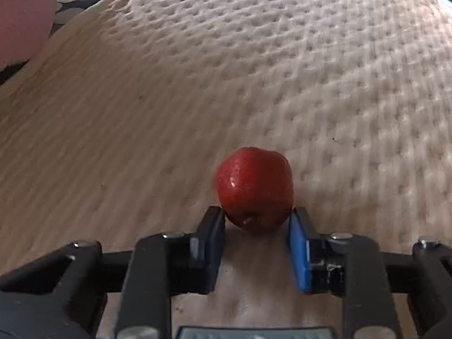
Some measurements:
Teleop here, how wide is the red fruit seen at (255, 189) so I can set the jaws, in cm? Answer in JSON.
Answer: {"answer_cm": 3.0}
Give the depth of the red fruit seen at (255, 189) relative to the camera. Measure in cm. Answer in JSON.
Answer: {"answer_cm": 14.9}
